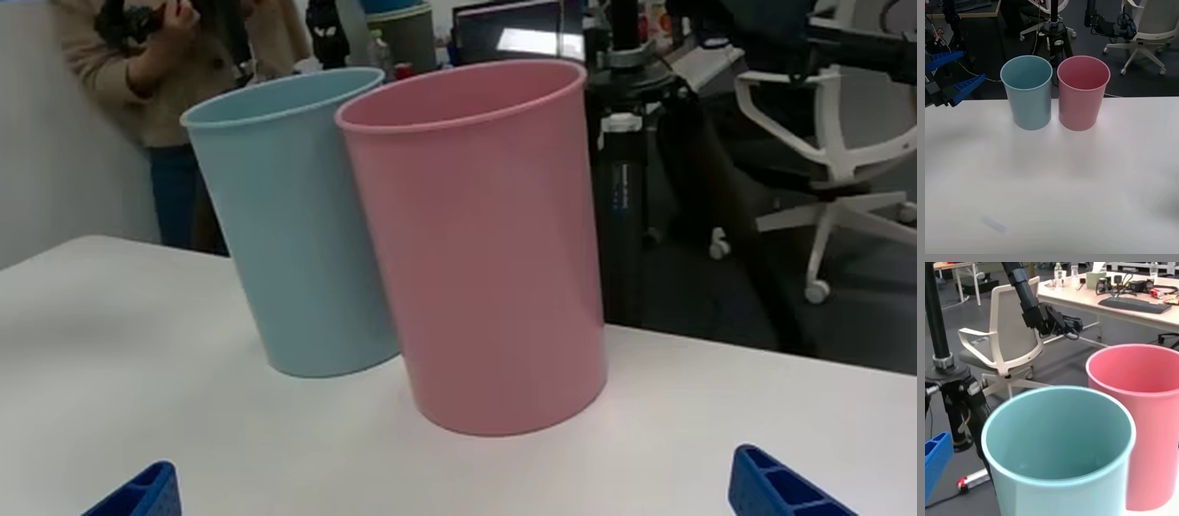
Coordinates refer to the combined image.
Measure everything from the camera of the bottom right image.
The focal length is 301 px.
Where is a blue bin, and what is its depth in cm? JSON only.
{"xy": [1061, 482], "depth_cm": 25.6}
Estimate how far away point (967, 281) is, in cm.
582.3
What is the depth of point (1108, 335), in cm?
353.7
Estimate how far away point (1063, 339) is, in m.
3.47
